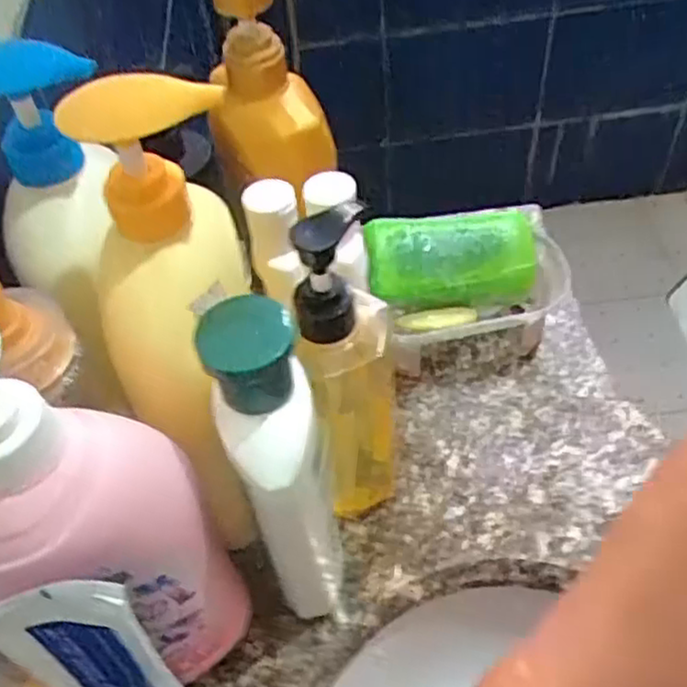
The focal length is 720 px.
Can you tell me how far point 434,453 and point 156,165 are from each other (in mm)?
276

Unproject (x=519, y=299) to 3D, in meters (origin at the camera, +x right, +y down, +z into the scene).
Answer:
(0.125, -0.031, 0.513)

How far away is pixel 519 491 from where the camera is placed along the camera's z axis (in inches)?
18.33

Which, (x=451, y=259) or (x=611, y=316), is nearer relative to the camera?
(x=451, y=259)

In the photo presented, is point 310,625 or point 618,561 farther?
point 310,625

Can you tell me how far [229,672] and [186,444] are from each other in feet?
0.507

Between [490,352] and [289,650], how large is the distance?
0.252 metres

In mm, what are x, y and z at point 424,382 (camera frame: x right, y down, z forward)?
(59, 28, 522)

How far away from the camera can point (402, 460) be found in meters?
0.486

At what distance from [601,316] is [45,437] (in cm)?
142.0

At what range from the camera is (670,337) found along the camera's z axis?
151.1cm

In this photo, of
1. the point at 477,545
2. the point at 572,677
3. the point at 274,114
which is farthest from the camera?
the point at 477,545

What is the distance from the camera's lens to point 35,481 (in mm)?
251

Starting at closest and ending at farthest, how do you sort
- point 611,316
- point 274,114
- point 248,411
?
point 248,411
point 274,114
point 611,316

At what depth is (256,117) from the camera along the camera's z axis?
40.0 centimetres

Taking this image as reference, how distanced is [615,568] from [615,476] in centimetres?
15.6

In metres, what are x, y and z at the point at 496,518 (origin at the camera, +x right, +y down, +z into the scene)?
(0.097, 0.111, 0.455)

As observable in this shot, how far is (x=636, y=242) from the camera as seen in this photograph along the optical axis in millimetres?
1511

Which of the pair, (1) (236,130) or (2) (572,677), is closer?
(2) (572,677)

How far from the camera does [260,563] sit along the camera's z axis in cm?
42.7

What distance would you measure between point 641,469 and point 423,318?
0.566 ft

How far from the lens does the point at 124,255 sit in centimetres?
31.7

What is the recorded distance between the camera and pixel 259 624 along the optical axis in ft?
1.396
